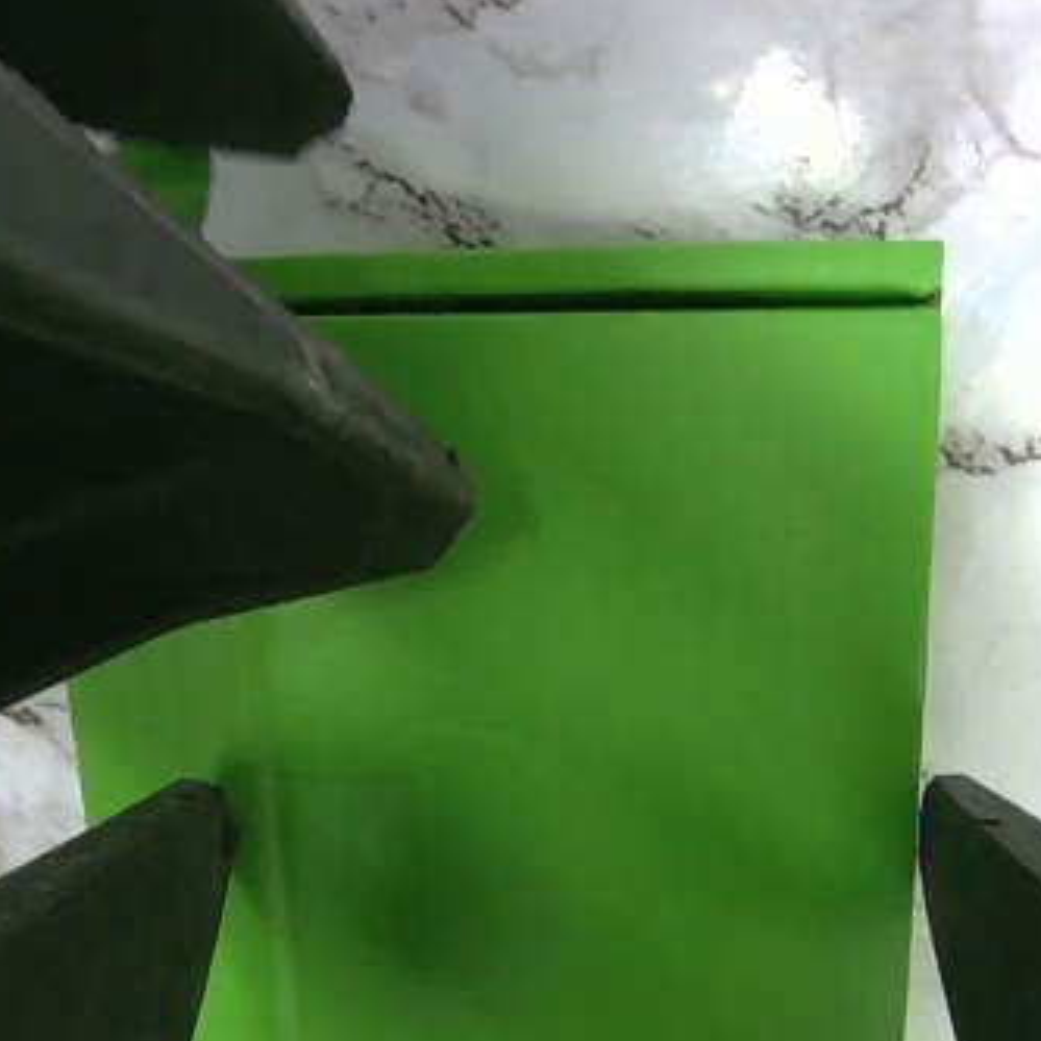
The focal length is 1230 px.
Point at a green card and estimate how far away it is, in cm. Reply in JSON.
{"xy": [564, 961], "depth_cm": 15.1}
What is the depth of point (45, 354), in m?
0.069
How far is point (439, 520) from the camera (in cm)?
11.2
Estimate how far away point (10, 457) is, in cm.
7.7
